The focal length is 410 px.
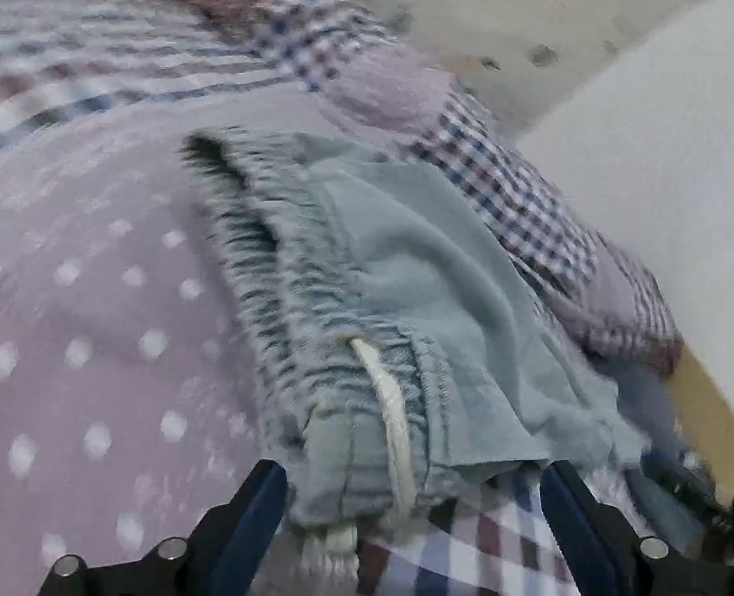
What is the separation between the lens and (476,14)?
42.03 inches

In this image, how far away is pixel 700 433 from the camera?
40.25 inches

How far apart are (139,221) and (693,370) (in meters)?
1.75

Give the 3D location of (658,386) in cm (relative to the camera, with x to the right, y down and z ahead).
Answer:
(103.8, 28.1, 114.7)

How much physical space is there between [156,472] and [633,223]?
1.80 m

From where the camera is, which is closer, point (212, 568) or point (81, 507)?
point (212, 568)

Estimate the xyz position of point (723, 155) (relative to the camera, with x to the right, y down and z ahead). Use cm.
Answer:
(148.5, -70.9, 116.2)

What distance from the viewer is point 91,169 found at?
19.1cm

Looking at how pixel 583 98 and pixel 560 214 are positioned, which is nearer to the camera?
pixel 560 214

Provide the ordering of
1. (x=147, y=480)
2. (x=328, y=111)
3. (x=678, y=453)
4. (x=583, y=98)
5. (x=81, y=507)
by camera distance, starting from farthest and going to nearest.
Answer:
1. (x=583, y=98)
2. (x=678, y=453)
3. (x=328, y=111)
4. (x=147, y=480)
5. (x=81, y=507)

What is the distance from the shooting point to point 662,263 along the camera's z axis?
1500 millimetres

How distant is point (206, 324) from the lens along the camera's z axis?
0.610 ft

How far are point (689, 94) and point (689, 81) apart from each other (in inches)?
2.30

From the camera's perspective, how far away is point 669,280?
1.54 metres

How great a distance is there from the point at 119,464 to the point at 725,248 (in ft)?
7.34

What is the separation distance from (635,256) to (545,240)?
0.87m

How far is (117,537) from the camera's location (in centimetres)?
10.9

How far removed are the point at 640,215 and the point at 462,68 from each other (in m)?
0.94

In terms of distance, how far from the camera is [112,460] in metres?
0.12

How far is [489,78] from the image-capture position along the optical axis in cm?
119.4

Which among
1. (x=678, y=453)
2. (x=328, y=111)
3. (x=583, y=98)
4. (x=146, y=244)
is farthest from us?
(x=583, y=98)

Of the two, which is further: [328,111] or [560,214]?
[560,214]

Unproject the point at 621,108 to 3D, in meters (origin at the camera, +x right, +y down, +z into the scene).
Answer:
(0.911, -0.757, 1.177)
